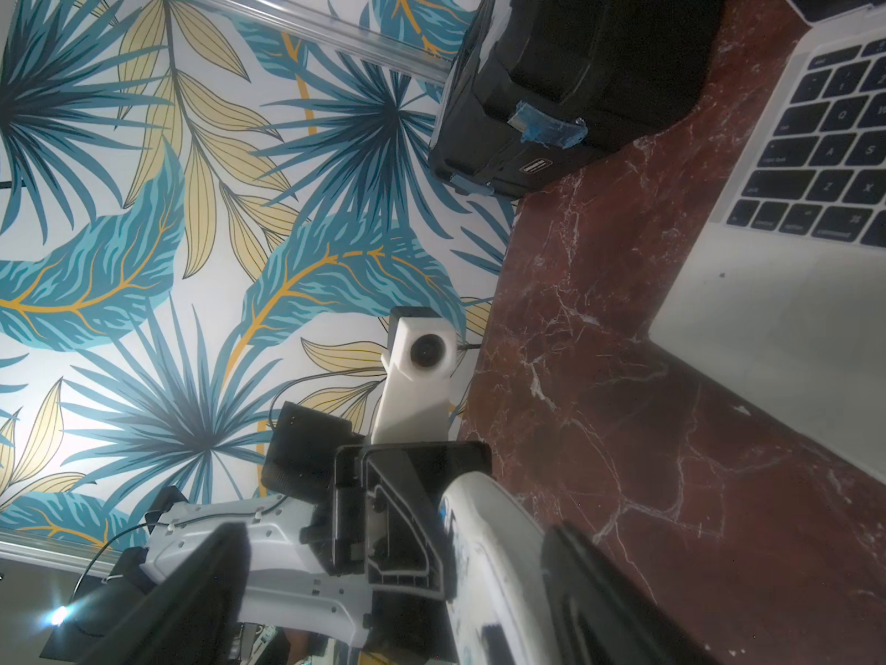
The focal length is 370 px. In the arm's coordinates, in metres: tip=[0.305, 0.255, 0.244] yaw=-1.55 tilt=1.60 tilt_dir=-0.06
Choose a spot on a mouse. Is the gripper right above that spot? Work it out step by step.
Mouse: pixel (491, 547)
Spot straight below the gripper: (526, 575)
Error right in the image ≈ -0.008 m
Error up in the image ≈ 0.013 m
Image right, in the arm's axes = (cos(yaw), sin(yaw)) = (cos(-1.55), sin(-1.55)) = (0.021, -1.000)
Image up, in the arm's axes = (-sin(yaw), cos(yaw)) = (1.000, 0.021)
Move = error right · image right + error up · image up = -0.008 · (0.021, -1.000) + 0.013 · (1.000, 0.021) = (0.013, 0.008) m
New position = tip + move = (0.305, 0.255) + (0.013, 0.008) = (0.318, 0.263) m
Length of the move = √(0.013² + 0.008²) = 0.015 m
Lined up (within 0.02 m)? 0.015 < 0.02, so yes
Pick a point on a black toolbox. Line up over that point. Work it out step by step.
Black toolbox: pixel (576, 75)
Spot straight below the gripper: (526, 575)
Error right in the image ≈ 0.192 m
Error up in the image ≈ 0.304 m
Image right, in the arm's axes = (cos(yaw), sin(yaw)) = (cos(-1.55), sin(-1.55)) = (0.021, -1.000)
Image up, in the arm's axes = (-sin(yaw), cos(yaw)) = (1.000, 0.021)
Move = error right · image right + error up · image up = 0.192 · (0.021, -1.000) + 0.304 · (1.000, 0.021) = (0.308, -0.186) m
New position = tip + move = (0.305, 0.255) + (0.308, -0.186) = (0.613, 0.069) m
Length of the move = √(0.308² + (-0.186)²) = 0.360 m
Already lined up (within 0.02 m)? 0.360 ≥ 0.02, so no
